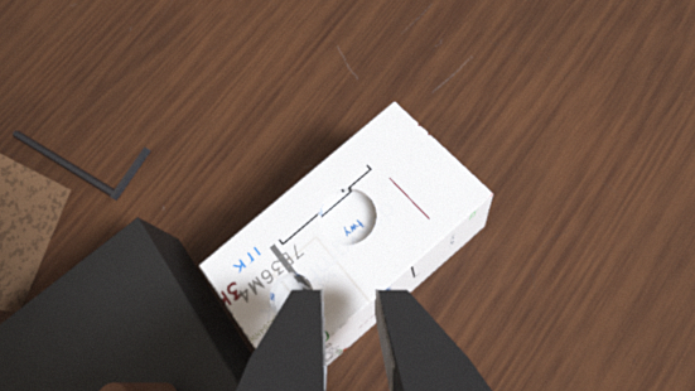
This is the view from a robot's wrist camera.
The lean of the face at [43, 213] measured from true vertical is 0 deg.
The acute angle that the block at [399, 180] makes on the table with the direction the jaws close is 39 deg.
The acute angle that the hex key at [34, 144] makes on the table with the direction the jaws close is 31 deg.
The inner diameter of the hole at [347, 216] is 0.02 m.
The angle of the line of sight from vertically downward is 20 deg.
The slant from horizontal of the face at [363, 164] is 0 deg.
